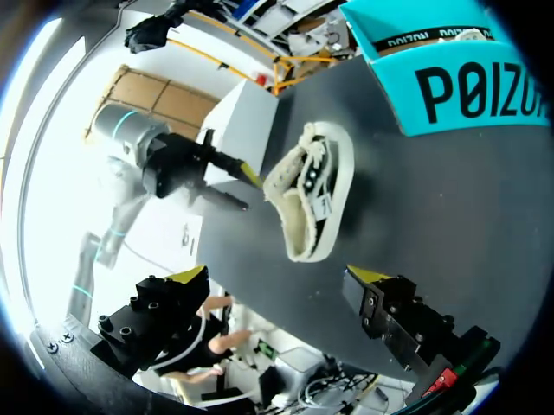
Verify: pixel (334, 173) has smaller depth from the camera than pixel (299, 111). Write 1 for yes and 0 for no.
1
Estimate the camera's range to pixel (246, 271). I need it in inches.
18.0 inches
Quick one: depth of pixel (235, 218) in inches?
22.4 inches
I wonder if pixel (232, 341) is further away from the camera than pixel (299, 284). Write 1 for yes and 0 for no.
1
